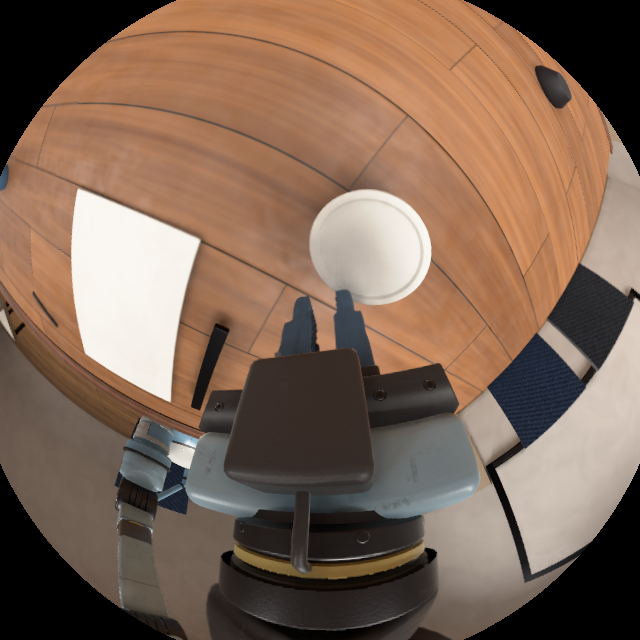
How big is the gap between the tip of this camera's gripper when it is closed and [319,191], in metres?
0.120

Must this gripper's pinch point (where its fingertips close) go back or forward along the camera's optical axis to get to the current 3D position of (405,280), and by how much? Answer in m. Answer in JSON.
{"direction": "back", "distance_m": 0.027}

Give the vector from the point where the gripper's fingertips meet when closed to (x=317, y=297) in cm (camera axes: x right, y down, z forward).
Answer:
(-0.7, -1.8, 8.9)

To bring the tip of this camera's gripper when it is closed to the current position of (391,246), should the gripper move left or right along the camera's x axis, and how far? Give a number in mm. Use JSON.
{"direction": "right", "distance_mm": 40}

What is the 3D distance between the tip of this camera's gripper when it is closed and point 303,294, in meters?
0.090

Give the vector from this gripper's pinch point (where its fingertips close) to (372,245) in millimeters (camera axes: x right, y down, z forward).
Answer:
(29, -38, -34)

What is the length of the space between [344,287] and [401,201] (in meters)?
0.072

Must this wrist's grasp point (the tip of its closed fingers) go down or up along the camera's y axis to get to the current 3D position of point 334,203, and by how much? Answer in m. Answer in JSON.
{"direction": "up", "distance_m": 0.061}

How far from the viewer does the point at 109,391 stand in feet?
1.038

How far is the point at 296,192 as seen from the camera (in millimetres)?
180

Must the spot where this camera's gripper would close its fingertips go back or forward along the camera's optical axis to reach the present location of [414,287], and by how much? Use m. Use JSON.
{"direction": "back", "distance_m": 0.029}

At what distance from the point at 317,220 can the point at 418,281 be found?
0.248ft

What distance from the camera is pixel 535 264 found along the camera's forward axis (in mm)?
241

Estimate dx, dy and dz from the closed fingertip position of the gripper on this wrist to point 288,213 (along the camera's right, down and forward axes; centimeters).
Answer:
(-3.6, -9.8, 3.3)

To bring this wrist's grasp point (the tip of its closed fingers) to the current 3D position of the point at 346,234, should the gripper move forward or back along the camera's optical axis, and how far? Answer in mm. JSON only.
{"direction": "back", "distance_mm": 33}

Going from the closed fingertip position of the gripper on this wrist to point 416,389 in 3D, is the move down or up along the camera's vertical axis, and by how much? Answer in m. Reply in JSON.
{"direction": "down", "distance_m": 0.032}

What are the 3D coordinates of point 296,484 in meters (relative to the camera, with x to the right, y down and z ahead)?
(-0.004, 0.031, 0.031)

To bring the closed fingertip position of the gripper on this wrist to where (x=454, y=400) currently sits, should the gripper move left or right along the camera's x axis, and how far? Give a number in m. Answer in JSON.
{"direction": "right", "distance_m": 0.039}

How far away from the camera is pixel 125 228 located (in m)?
0.158

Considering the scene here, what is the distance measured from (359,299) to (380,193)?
0.247 feet
